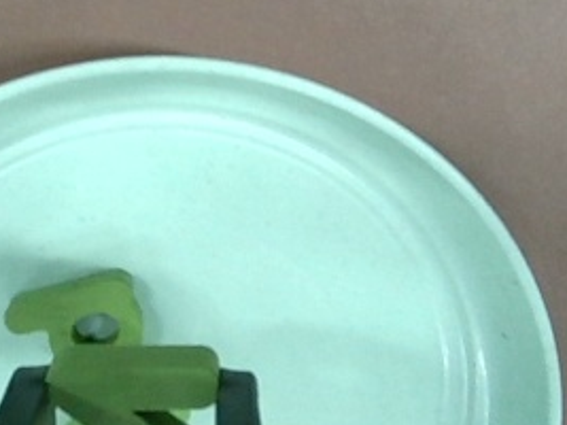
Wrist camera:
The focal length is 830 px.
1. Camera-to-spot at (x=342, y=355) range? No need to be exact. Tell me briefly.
That's 223mm.
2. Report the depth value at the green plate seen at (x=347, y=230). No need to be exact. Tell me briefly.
The green plate seen at (x=347, y=230) sits about 210mm away.
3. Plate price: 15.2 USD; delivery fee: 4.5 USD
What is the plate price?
The plate price is 15.2 USD.
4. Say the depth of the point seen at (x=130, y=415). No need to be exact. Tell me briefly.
Its depth is about 156mm.
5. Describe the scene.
A pale mint-green plate with a raised rim fills most of the view, lying on a plain brown surface. At the lower left is an olive-green object with a rounded hole in it, and dark gripper fingers show at the bottom edge. The rest of the plate looks empty.
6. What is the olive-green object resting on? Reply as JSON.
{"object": "olive-green object", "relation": "on", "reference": "pale green plate"}
